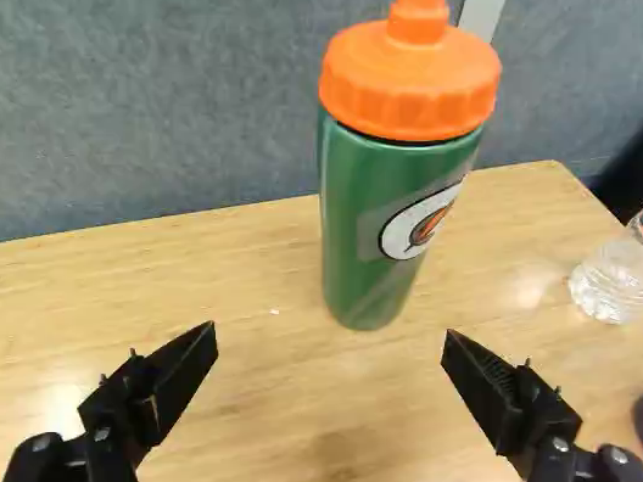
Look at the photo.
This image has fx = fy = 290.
- Estimate the distance that separates the wood-grained table seen at (38, 318) and the surface at (242, 348). Answer in a sentence.
- As the crow flies, the wood-grained table seen at (38, 318) to the surface at (242, 348) is 7.8 inches.
- What's the distance from my viewpoint to the wood-grained table seen at (38, 318)? Answer in a sentence.
- The z-distance from the camera to the wood-grained table seen at (38, 318) is 10.6 inches.
- Please determine whether the surface at (39, 155) is closer to the camera than the surface at (367, 95). Write 1 for yes and 0 for no.
- 0
- Quick one: the surface at (378, 54) or the surface at (213, 388), which is farther out from the camera? Answer in a sentence.
- Of the surface at (213, 388) and the surface at (378, 54), the camera is farther from the surface at (213, 388).
- Of the surface at (530, 90) and the surface at (242, 348), which sits deeper in the scene? Answer in a sentence.
- Between the surface at (530, 90) and the surface at (242, 348), the one lying at greater depth is the surface at (530, 90).
- From the camera, how far is the surface at (331, 274)? Answer in a sentence.
- Seen from the camera, the surface at (331, 274) lies at a depth of 8.1 inches.
- Roughly how far is the surface at (213, 388) from the surface at (367, 95) in the actual scene? Answer in a sentence.
- The surface at (213, 388) and the surface at (367, 95) are 9.1 inches apart.
